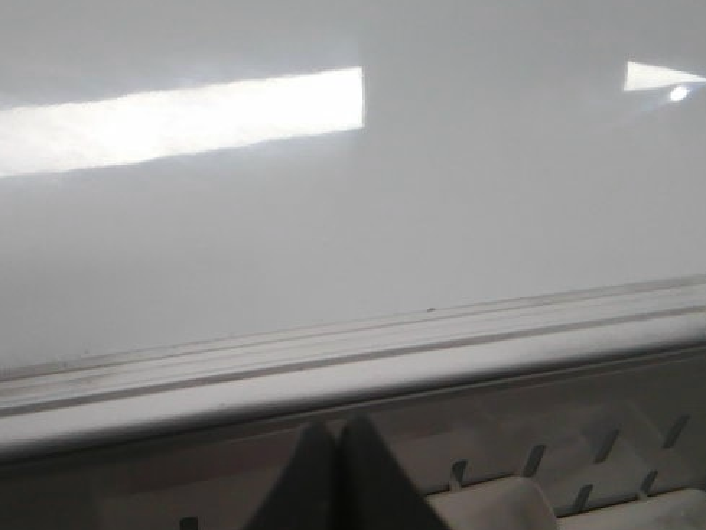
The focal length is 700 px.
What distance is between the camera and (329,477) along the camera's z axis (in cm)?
9.3

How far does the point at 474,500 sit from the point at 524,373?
0.475 ft

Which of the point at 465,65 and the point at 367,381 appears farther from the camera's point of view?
the point at 465,65

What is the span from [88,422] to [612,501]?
29.4 cm

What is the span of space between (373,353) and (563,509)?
0.689 ft

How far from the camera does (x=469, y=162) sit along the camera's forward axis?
0.901 feet

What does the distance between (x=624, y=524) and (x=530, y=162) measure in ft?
0.642

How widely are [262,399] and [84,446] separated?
0.050m

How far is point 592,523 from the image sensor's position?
35.7cm

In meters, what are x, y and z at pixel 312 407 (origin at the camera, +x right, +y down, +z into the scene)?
(-0.012, 0.041, 0.200)

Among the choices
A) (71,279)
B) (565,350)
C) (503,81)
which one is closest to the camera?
(71,279)

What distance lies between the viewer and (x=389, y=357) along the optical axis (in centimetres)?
20.8

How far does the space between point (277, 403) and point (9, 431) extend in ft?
0.229

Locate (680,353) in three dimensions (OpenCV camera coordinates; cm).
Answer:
(11.2, 3.0, 24.6)

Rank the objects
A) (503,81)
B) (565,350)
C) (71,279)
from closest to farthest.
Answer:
(71,279), (565,350), (503,81)

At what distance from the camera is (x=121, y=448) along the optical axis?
0.699 feet

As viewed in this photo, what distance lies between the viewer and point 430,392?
0.695 feet

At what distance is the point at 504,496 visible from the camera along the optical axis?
346 mm

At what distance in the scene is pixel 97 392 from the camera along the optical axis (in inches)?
7.17

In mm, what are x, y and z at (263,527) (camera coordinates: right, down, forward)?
(-10, 30, 81)

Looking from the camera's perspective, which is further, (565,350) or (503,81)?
(503,81)

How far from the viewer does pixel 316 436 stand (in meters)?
0.106
